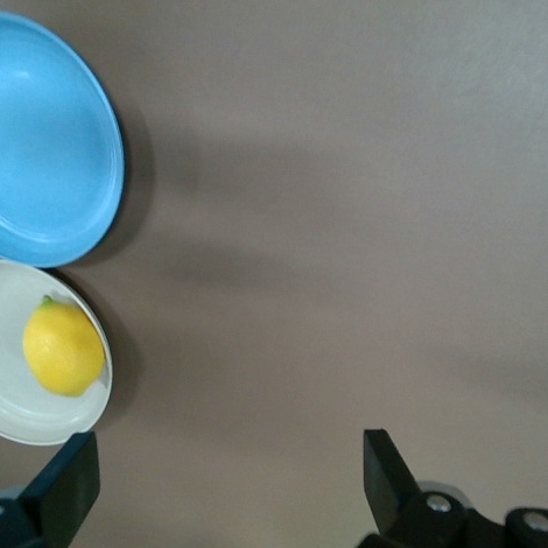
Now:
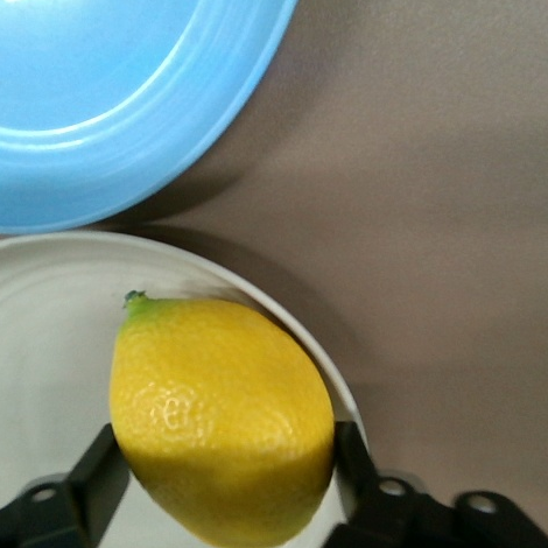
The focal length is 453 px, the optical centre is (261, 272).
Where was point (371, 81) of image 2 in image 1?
[140, 248]
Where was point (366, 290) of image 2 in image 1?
[132, 317]
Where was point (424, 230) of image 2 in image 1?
[153, 302]
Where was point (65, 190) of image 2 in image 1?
[28, 252]
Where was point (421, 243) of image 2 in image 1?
[151, 306]
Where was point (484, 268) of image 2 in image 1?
[172, 322]
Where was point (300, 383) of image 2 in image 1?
[85, 341]
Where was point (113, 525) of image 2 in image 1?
[16, 384]
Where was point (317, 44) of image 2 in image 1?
[125, 231]
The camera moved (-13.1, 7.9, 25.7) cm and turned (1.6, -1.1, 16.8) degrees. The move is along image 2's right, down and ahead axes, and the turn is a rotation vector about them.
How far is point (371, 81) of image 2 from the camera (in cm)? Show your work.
Match in image 1: (140, 248)
Lens distortion: small
Corrected for the turn = (140, 248) rotated by (-1.6, 1.1, -16.8) degrees = (149, 295)
Shift in x = 149 − 371 = -222 px
Pixels from centre = 149 − 261 = -112 px
Depth = (focal length × move right − pixels from centre × move ahead) ÷ shift = (453 × (-13.1) − (-112) × 25.7) ÷ (-222) = (-5934.3 − (-2878.4)) ÷ (-222) = -3055.9 ÷ (-222) = 13.8 cm
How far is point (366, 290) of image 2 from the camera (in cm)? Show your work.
Match in image 1: (132, 317)
Lens distortion: small
Corrected for the turn = (132, 317) rotated by (-1.6, 1.1, -16.8) degrees = (161, 364)
Shift in x = 161 − 366 = -205 px
Pixels from centre = 161 − 261 = -100 px
Depth = (focal length × move right − pixels from centre × move ahead) ÷ shift = (453 × (-13.1) − (-100) × 25.7) ÷ (-205) = (-5934.3 − (-2570)) ÷ (-205) = -3364.3 ÷ (-205) = 16.4 cm
